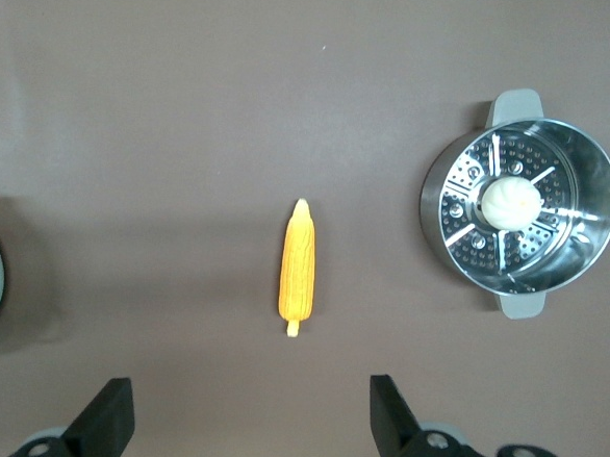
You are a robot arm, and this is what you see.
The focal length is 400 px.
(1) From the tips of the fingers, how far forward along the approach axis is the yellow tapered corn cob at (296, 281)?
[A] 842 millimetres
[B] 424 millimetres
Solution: [B]
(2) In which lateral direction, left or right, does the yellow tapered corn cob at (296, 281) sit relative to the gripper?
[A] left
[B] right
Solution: [B]
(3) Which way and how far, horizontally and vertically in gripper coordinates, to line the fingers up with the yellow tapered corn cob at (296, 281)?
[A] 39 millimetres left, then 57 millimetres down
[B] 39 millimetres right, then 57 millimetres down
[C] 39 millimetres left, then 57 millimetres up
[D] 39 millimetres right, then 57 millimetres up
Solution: [B]
